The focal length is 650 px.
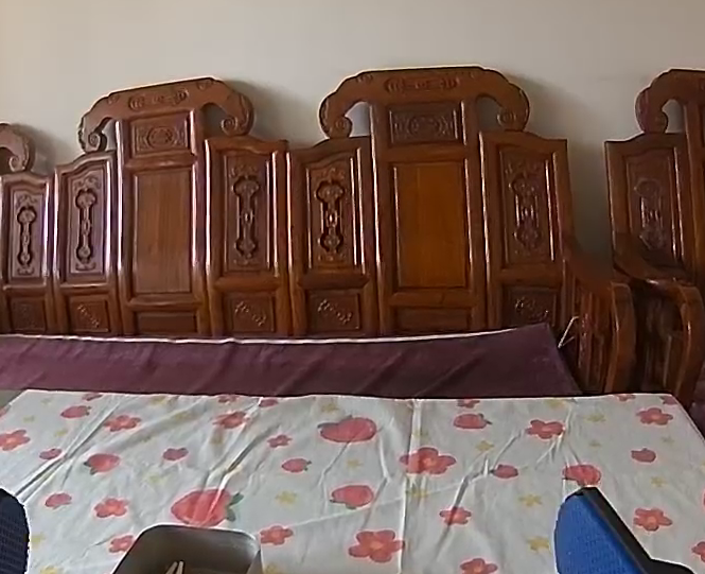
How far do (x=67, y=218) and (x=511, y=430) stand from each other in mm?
1425

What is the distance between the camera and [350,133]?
162.4cm

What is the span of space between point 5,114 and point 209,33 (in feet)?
2.369

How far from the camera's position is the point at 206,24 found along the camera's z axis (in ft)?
5.405

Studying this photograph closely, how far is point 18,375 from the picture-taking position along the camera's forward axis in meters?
1.435

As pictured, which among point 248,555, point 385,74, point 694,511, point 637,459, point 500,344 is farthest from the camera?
point 385,74

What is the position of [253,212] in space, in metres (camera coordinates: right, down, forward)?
(-0.251, -0.191, 1.659)

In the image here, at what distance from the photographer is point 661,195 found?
4.902 ft

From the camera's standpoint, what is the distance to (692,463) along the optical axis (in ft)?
2.391

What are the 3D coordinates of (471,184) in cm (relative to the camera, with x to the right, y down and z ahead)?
(29.1, -25.0, 156.6)

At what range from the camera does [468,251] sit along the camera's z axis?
157.2 centimetres

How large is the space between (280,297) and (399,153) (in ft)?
1.538

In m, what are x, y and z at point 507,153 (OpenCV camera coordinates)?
(0.381, -0.326, 1.549)

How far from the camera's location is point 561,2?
149.6cm

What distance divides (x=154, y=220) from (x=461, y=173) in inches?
32.21

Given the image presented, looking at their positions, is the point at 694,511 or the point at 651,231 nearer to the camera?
the point at 694,511

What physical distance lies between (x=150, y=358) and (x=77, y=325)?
38.3 cm

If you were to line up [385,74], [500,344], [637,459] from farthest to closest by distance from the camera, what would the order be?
[385,74] → [500,344] → [637,459]

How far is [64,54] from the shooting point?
1.718 m

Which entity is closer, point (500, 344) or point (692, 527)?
point (692, 527)

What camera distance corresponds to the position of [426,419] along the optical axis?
0.905 metres

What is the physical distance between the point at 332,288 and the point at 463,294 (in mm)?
325

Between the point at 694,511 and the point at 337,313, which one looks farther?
the point at 337,313
